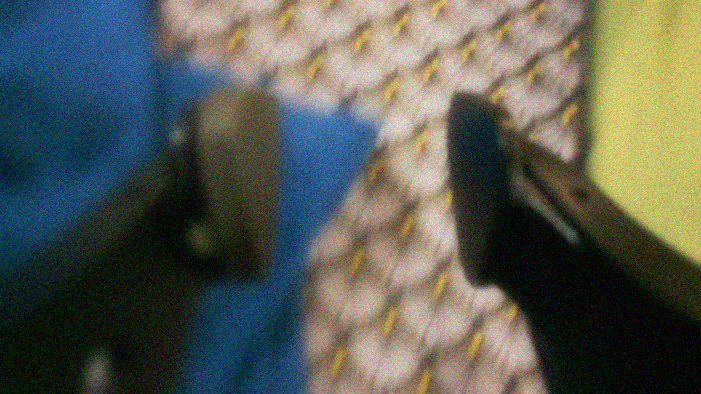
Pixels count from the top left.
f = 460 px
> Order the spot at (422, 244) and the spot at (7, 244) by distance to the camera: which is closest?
The spot at (7, 244).
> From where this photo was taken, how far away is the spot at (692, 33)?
About 26.5 centimetres.
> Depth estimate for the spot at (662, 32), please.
About 26.0 centimetres.
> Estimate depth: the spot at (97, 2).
About 19.6 centimetres.
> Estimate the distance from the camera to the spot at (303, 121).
About 20.9 centimetres.
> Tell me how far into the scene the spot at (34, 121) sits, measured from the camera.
About 18.3 centimetres.
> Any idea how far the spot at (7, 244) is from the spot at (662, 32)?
About 34.4 centimetres.
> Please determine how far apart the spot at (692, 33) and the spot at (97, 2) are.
About 32.7 centimetres.
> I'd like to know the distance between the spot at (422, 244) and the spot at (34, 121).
About 16.9 centimetres.
